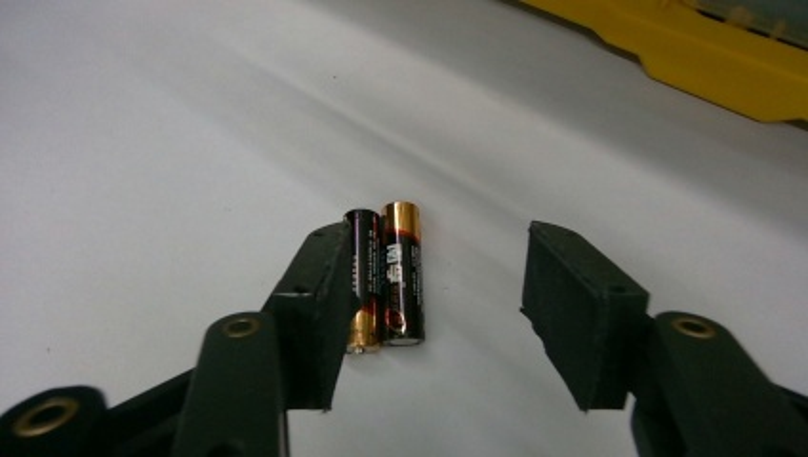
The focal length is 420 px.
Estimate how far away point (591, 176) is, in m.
0.163
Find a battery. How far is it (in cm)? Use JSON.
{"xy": [403, 324], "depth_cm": 13.4}
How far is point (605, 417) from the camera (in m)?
0.124
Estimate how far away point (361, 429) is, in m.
0.128
